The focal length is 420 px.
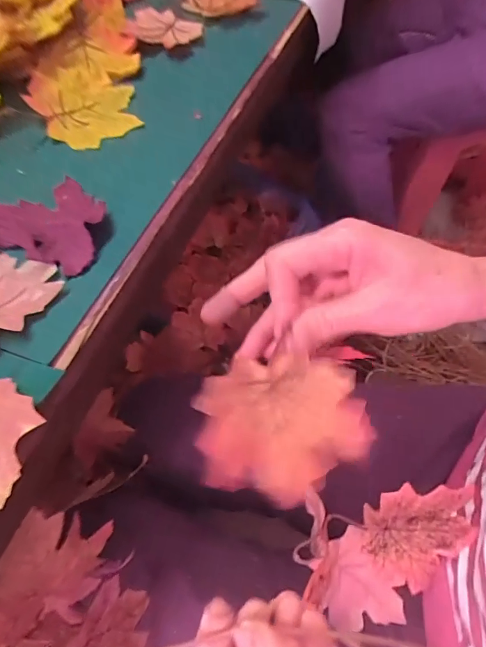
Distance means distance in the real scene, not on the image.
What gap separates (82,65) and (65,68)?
0.01 m

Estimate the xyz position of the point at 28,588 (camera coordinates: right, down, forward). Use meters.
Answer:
(-0.130, 0.162, 0.257)

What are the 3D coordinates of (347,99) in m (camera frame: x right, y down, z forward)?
(0.180, -0.389, 0.730)

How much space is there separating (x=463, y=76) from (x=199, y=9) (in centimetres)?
45.6

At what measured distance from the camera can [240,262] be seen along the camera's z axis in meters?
0.86

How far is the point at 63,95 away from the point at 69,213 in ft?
0.47

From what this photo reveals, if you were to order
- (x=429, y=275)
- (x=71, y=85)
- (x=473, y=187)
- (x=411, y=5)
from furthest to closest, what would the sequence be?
(x=473, y=187), (x=411, y=5), (x=71, y=85), (x=429, y=275)

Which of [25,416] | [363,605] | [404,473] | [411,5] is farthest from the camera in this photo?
[411,5]

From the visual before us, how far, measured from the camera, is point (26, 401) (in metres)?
0.21

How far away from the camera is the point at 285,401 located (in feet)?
0.79

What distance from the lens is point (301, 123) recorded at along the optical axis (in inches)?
30.95

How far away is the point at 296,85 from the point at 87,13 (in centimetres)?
39.2

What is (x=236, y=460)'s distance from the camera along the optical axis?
0.720ft

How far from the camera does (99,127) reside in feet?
1.11

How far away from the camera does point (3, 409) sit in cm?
21.1

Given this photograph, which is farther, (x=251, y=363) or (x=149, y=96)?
(x=149, y=96)

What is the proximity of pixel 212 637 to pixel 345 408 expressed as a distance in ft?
0.43

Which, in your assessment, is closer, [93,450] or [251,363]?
[251,363]

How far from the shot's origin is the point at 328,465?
0.23 metres

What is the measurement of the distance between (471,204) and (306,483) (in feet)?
4.13

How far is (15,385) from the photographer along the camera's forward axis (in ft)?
0.71

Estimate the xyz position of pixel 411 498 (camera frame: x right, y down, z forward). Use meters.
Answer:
(0.107, 0.111, 0.268)

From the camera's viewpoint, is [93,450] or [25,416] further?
[93,450]
